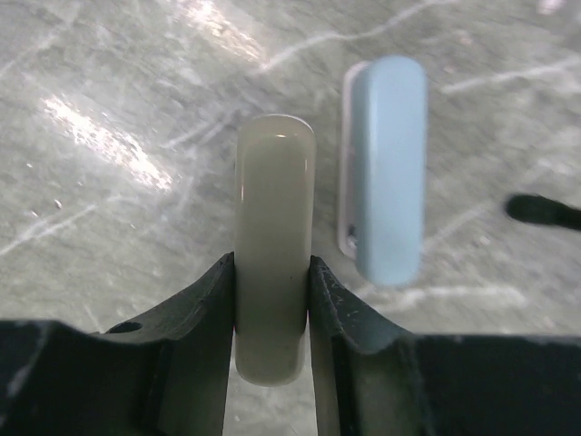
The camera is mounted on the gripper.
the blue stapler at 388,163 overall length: 0.10m
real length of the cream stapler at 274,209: 0.10m
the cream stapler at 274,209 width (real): 0.03m
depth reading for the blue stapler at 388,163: 0.16m
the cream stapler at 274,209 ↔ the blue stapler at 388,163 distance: 0.06m
